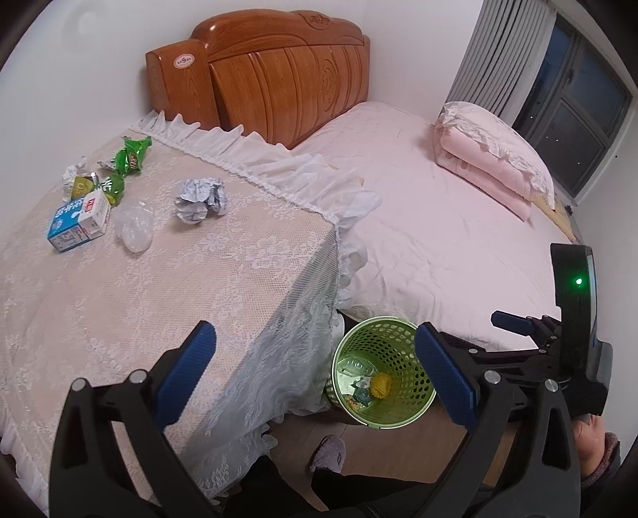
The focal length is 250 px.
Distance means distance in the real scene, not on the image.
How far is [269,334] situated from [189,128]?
1.422ft

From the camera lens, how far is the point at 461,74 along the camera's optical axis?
1270mm

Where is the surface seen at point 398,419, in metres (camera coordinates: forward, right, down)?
(0.443, 0.188, 0.359)

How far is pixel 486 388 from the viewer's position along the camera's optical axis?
60 mm

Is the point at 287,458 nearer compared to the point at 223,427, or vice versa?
the point at 223,427

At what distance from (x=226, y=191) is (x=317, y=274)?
168 millimetres

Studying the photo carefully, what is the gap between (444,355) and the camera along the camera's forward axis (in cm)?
8.3

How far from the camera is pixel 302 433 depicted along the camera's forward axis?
31.97 inches

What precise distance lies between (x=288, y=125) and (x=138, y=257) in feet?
2.456

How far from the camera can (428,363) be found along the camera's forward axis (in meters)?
0.095

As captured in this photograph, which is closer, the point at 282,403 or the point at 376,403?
the point at 282,403

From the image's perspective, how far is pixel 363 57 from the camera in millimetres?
1095

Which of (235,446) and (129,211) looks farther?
(235,446)

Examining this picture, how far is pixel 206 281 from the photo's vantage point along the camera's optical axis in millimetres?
238

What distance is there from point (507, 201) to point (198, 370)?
143.4cm

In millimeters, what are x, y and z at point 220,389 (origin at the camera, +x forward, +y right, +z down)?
(182, -82, 114)

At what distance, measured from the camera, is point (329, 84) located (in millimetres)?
909

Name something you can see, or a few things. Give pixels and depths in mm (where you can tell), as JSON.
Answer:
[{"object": "bed", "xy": [439, 223], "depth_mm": 816}, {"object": "green mesh bin", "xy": [383, 375]}, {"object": "folded pink quilt", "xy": [495, 159], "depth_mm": 856}, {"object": "wooden headboard", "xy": [271, 80], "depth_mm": 614}, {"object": "clear plastic wad", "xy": [134, 225]}, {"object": "blue milk carton", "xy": [78, 225]}]
